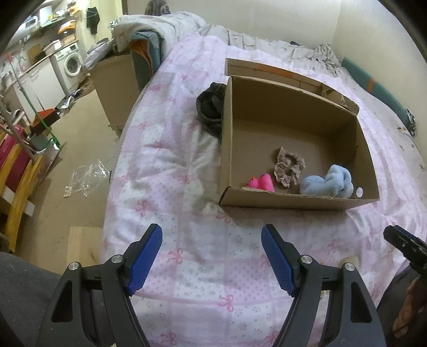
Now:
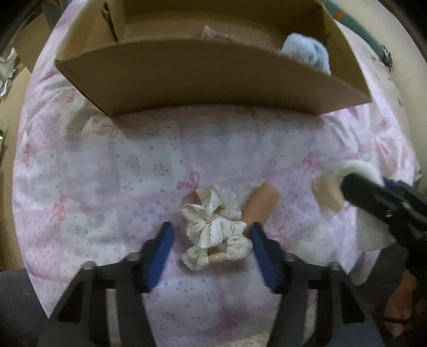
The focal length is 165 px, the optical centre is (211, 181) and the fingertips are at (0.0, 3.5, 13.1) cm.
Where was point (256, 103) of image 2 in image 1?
[306, 210]
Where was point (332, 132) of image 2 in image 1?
[351, 224]
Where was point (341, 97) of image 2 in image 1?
[356, 204]
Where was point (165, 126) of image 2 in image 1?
[257, 222]
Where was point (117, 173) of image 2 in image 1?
[227, 244]
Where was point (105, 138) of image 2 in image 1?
[222, 221]
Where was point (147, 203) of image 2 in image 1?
[243, 263]
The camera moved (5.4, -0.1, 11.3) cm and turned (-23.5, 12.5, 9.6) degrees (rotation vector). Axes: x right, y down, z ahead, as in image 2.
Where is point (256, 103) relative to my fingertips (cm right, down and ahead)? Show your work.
Same point in image 1: (306, 210)
Lens distortion: too large to triangulate
Estimated depth: about 14.6 cm
Right of the camera: about 4.4 cm
Down from the camera: about -7.7 cm
From the fingertips = (right, down, depth) - fingertips = (4.4, -7.7, 14.6) - (0.0, 3.5, 13.1) = (4.4, -11.2, 1.5) cm
If I closed now, would that point be between the fingertips? no
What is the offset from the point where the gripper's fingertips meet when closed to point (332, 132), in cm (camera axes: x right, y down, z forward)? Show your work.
Same point in image 1: (351, 224)
Lens distortion: too large to triangulate
Estimated depth: about 16.6 cm
Right of the camera: about 15.8 cm
Down from the camera: about -6.4 cm
From the fingertips = (right, down, depth) - fingertips = (15.8, -6.4, 16.6) - (0.0, 3.5, 13.1) = (15.8, -9.9, 3.5) cm
If I closed now, would that point be between the fingertips? no
